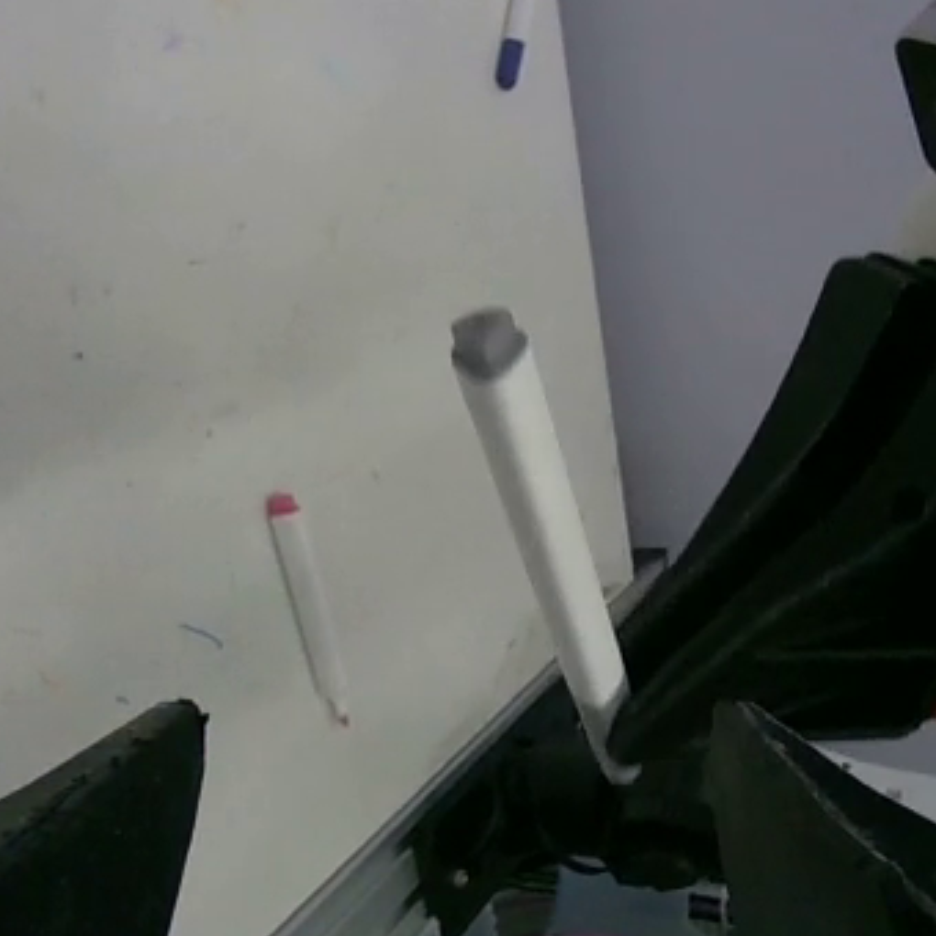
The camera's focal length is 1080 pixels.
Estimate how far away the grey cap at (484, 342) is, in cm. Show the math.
Physical span ≈ 1.0 cm
Edge pixels: (466, 318), (505, 371)
Span in pixels = √((505 − 466)² + (371 − 318)²) = 66 px
Distance = focal length × physical span ÷ span in pixels = 1080 × 1.0 ÷ 66 = 16.4 cm
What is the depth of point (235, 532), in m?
0.434
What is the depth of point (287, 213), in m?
0.466
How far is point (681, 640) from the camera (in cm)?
23.0
